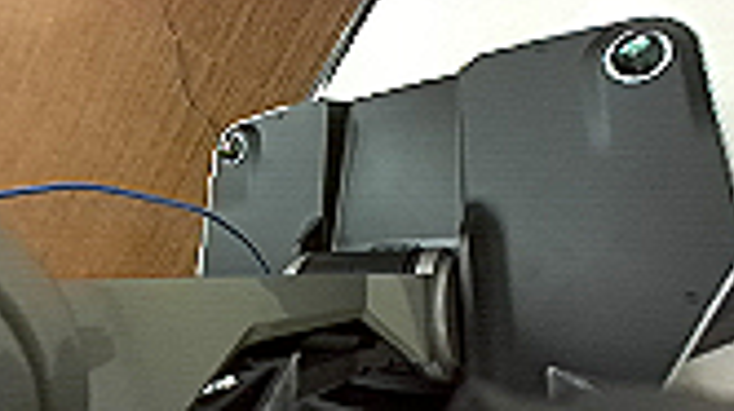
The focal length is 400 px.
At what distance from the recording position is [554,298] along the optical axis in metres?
0.384

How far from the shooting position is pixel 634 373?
0.345 meters

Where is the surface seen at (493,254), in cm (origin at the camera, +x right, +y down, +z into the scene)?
(13.0, 5.0, 41.3)

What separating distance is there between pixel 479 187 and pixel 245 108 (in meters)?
0.742

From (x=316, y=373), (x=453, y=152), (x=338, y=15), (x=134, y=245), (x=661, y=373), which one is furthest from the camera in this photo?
(x=134, y=245)

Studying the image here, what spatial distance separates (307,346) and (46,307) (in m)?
0.229

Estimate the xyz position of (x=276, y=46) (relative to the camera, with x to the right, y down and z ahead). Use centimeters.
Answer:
(-22.7, -40.0, 99.9)

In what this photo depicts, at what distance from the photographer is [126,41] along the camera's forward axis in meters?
1.107

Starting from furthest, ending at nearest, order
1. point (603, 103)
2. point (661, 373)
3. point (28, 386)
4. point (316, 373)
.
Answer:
point (603, 103) > point (661, 373) > point (316, 373) > point (28, 386)

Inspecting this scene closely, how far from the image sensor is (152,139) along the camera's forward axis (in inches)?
44.05

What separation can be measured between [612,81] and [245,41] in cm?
88.5

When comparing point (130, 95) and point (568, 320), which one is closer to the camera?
point (568, 320)

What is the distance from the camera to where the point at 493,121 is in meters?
0.452

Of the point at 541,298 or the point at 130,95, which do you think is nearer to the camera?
the point at 541,298

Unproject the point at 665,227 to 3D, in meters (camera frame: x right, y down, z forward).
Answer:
(0.269, 0.020, 0.360)

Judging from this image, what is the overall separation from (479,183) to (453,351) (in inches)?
7.21

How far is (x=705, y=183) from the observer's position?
35.2 centimetres

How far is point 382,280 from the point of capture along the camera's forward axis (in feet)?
0.977

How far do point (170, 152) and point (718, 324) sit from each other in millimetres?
1169

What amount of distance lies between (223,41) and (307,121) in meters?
0.625

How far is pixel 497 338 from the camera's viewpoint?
1.274 ft

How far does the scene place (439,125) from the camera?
524 millimetres

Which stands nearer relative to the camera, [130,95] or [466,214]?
[466,214]
